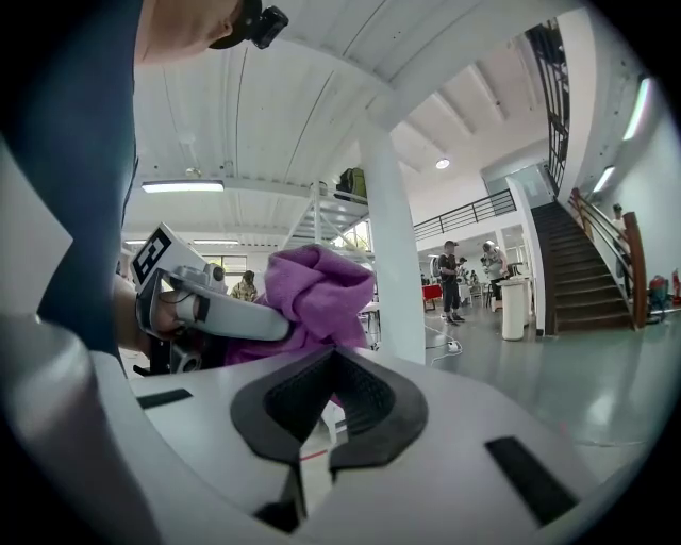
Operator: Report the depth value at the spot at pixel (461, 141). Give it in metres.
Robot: About 4.116 m.
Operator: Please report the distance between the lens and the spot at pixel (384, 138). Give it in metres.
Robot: 1.192 m.
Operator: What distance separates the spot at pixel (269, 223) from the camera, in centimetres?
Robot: That's 378.8 cm.
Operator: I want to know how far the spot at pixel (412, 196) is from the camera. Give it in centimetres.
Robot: About 691.1 cm.
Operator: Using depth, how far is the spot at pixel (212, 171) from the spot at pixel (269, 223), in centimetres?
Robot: About 205.0 cm apart.
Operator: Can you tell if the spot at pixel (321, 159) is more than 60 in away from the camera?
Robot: yes
